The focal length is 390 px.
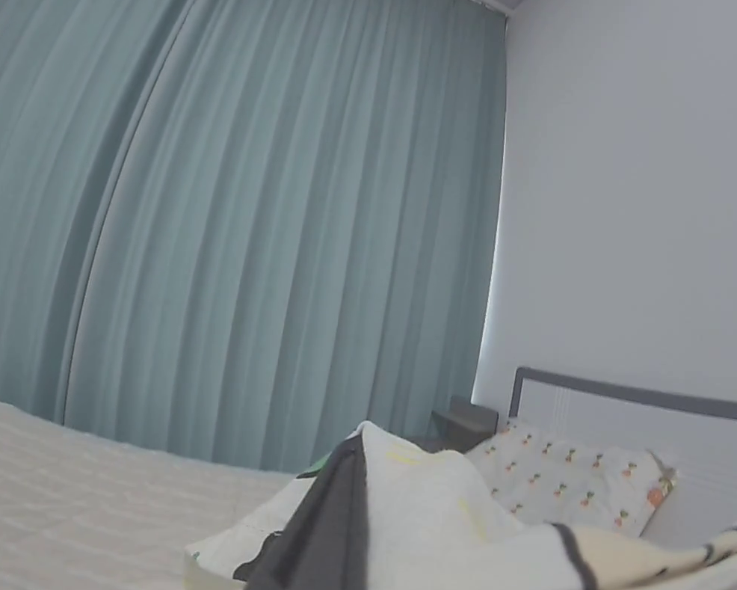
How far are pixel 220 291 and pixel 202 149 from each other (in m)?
0.561

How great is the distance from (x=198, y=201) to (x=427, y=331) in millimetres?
1096

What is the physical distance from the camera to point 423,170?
67.35 inches

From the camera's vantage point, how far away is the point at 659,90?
3.192ft

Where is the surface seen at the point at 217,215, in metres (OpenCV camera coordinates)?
(-0.578, -0.293, 1.400)

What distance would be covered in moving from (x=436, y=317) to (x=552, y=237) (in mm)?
607

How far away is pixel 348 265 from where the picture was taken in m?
1.567

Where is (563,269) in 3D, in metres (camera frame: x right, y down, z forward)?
(0.731, -0.081, 1.355)

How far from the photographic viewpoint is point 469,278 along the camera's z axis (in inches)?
70.20

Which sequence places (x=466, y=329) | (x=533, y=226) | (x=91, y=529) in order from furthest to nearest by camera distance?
1. (x=466, y=329)
2. (x=533, y=226)
3. (x=91, y=529)

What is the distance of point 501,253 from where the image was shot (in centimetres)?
176.7

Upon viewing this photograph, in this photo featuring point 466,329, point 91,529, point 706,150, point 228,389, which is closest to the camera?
point 91,529

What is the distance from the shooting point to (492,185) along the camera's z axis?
1.839m

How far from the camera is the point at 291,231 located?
148.3cm

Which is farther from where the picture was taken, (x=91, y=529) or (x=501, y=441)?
(x=501, y=441)

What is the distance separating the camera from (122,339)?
1.263 meters

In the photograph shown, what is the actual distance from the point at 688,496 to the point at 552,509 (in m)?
0.340

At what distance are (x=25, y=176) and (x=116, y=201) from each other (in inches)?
16.10

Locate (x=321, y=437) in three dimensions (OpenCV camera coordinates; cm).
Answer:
(-18.8, 56.9, 151.9)

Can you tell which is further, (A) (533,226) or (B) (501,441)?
(A) (533,226)

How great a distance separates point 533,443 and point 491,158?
136.2cm

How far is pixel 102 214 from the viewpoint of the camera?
4.060ft

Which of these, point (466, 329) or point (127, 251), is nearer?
point (127, 251)
